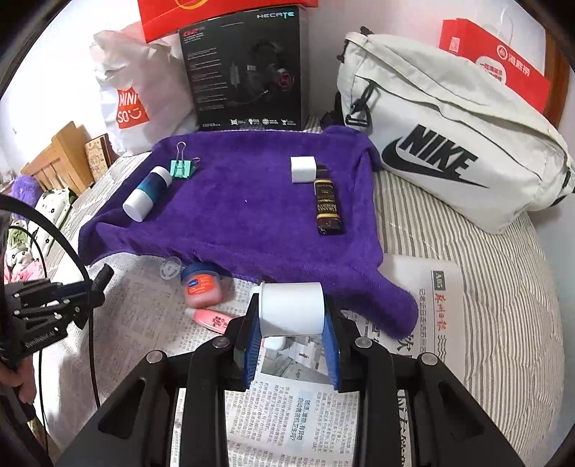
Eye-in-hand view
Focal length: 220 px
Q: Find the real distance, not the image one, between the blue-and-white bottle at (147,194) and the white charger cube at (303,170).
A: about 19.7 cm
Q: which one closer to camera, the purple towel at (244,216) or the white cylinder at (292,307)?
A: the white cylinder
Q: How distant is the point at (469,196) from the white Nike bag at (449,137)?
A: about 7.7 cm
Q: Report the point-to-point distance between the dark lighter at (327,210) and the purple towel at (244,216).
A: about 8.8 cm
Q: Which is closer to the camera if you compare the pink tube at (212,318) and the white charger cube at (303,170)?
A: the pink tube
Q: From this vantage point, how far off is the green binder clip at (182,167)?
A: about 27.8 cm
